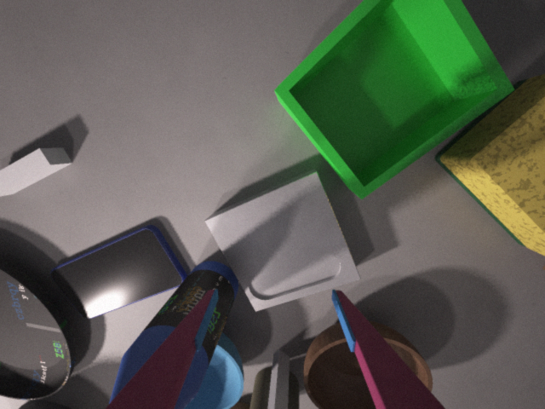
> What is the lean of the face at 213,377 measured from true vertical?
About 47°
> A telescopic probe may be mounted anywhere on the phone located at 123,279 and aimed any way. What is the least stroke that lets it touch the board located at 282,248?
About 6 centimetres
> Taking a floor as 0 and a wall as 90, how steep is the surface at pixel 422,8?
About 90°
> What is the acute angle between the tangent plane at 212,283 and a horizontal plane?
About 90°
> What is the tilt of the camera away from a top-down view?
About 17°
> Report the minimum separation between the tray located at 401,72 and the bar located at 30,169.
About 20 centimetres
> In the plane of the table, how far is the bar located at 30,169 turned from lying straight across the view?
About 22°
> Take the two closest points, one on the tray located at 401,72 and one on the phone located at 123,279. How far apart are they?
About 16 centimetres
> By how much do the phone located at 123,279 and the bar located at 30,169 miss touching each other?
About 8 centimetres
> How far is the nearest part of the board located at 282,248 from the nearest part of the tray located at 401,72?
About 1 centimetre
